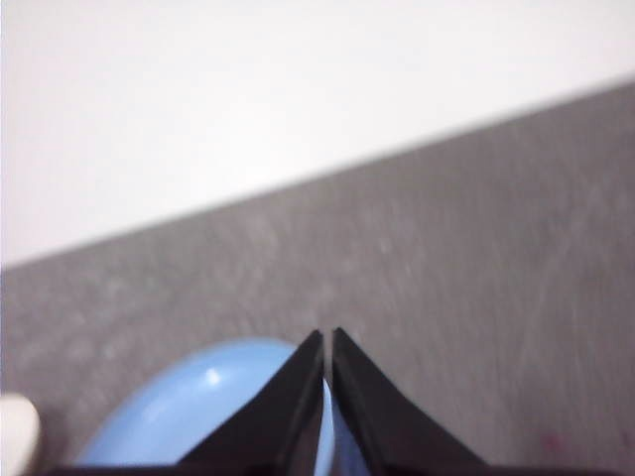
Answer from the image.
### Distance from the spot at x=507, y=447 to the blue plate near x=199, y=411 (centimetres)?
Approximately 23.0 cm.

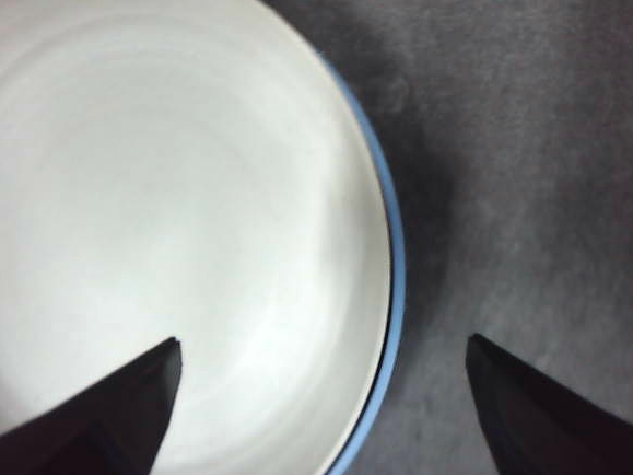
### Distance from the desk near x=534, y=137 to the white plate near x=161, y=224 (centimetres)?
Approximately 14.3 cm.

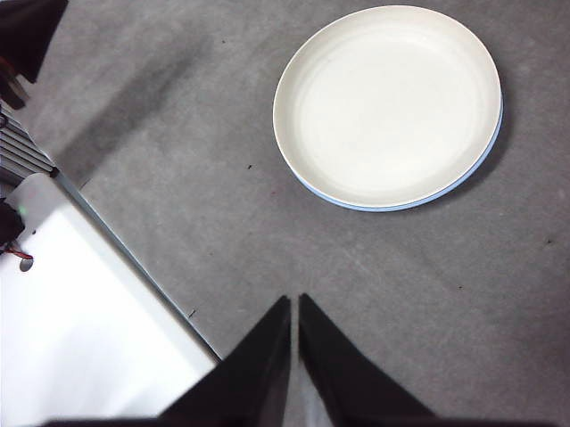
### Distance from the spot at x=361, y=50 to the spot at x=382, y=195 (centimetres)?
Approximately 16.5 cm.

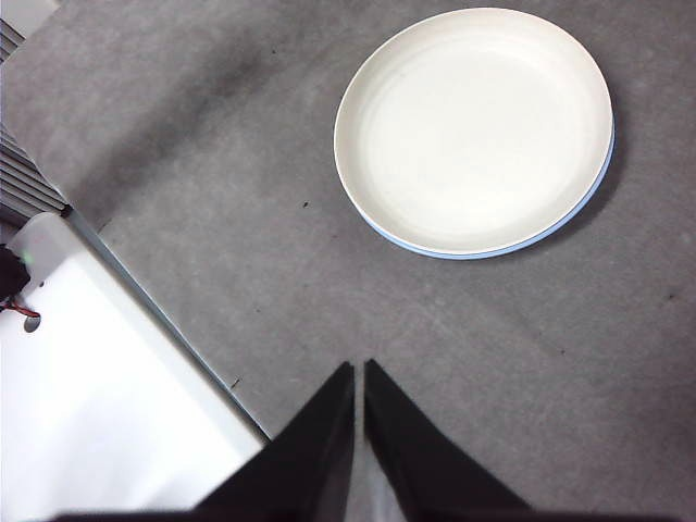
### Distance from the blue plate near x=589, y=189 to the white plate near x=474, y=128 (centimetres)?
Approximately 10.6 cm.

